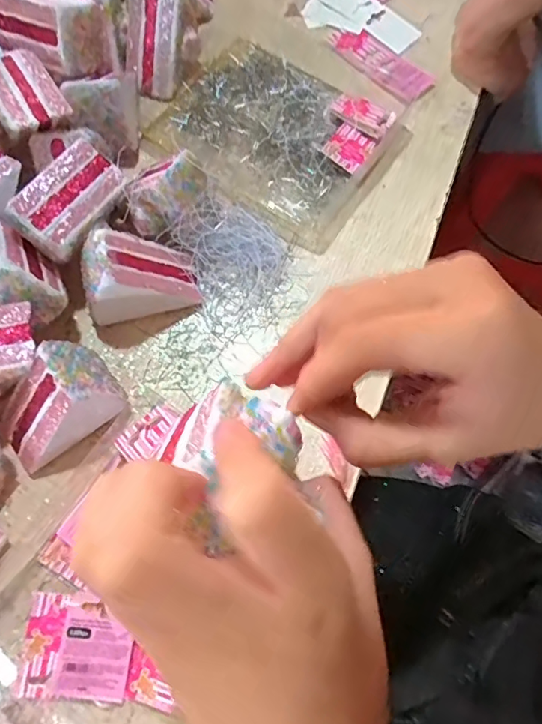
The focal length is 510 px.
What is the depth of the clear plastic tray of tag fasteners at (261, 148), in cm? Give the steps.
Endpoints: (198, 72), (368, 193)
Physical size ≈ 19.3 cm
Size in the image = √((368 − 198)² + (193 − 72)²) = 209 px
Distance = focal length × physical size / size in the image = 510 × 19.3 / 209 = 47.1 cm
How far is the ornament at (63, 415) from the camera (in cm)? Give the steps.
Endpoints: (1, 434), (103, 362)
Physical size ≈ 8.7 cm
Size in the image = √((103 − 1)² + (434 − 362)²) = 125 px
Distance = focal length × physical size / size in the image = 510 × 8.7 / 125 = 35.5 cm
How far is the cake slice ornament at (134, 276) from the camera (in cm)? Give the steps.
Endpoints: (81, 276), (195, 276)
Physical size ≈ 8.8 cm
Size in the image = 195 − 81 = 114 px
Distance = focal length × physical size / size in the image = 510 × 8.8 / 114 = 39.4 cm
